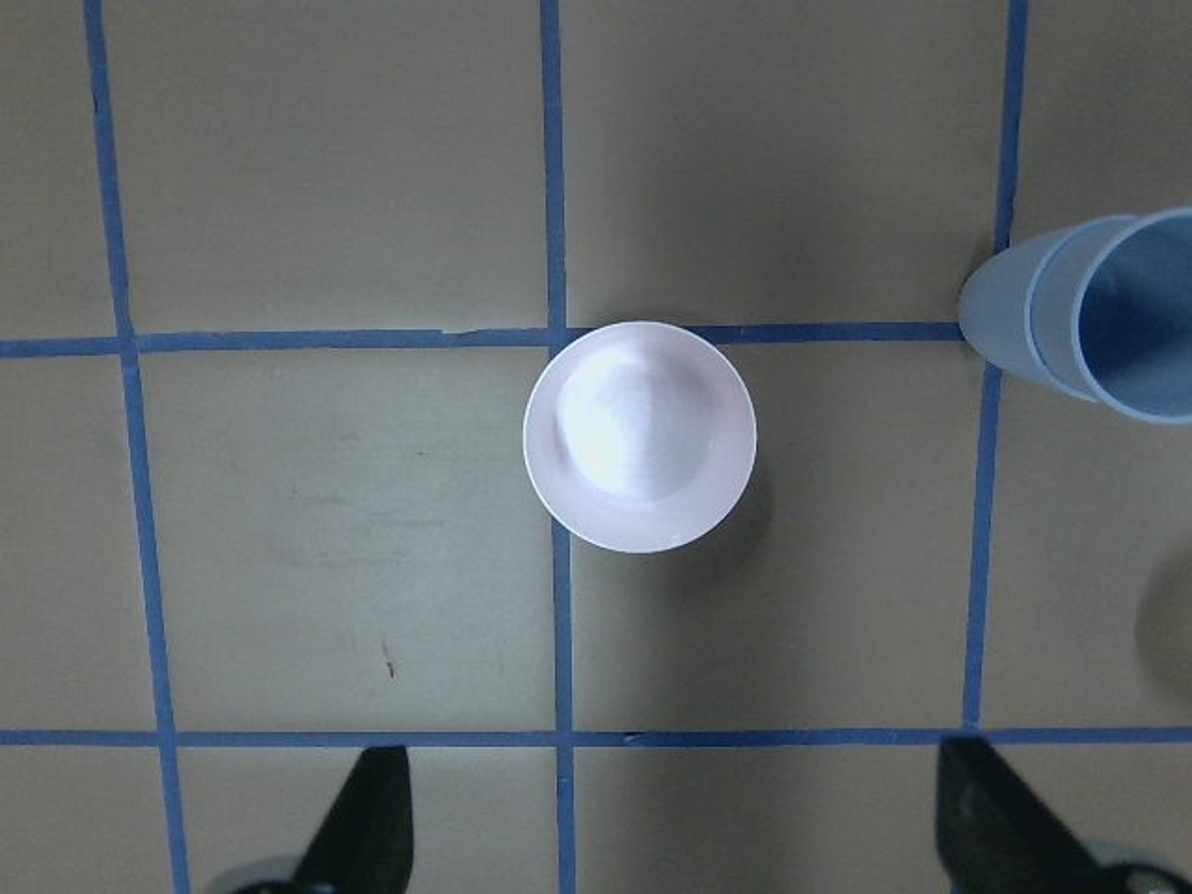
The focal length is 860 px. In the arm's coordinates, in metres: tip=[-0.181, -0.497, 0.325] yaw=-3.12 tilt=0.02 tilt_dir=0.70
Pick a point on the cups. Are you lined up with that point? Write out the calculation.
Cups: at (1099, 319)
Going straight down, the gripper lands at: (634, 480)
Error right in the image: about 0.233 m
Error up in the image: about 0.084 m
Image right, in the arm's axes = (cos(yaw), sin(yaw)) = (cos(-3.12), sin(-3.12)) = (-1.000, -0.022)
Image up, in the arm's axes = (-sin(yaw), cos(yaw)) = (0.022, -1.000)
Move = error right * image right + error up * image up = 0.233 * (-1.000, -0.022) + 0.084 * (0.022, -1.000) = (-0.231, -0.089) m
New position = tip + move = (-0.181, -0.497) + (-0.231, -0.089) = (-0.412, -0.586) m
Distance to move = sqrt((-0.231)^2 + (-0.089)^2) = 0.248 m
Lined up (within 0.02 m)? 0.248 >= 0.02, so no
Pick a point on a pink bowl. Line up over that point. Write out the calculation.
Pink bowl: at (639, 434)
Going straight down, the gripper lands at: (634, 480)
Error right in the image: about 0.004 m
Error up in the image: about 0.026 m
Image right, in the arm's axes = (cos(yaw), sin(yaw)) = (cos(-3.12), sin(-3.12)) = (-1.000, -0.022)
Image up, in the arm's axes = (-sin(yaw), cos(yaw)) = (0.022, -1.000)
Move = error right * image right + error up * image up = 0.004 * (-1.000, -0.022) + 0.026 * (0.022, -1.000) = (-0.003, -0.026) m
New position = tip + move = (-0.181, -0.497) + (-0.003, -0.026) = (-0.184, -0.523) m
Distance to move = sqrt((-0.003)^2 + (-0.026)^2) = 0.026 m
Lined up to begin with (within 0.02 m)? 0.026 >= 0.02, so no
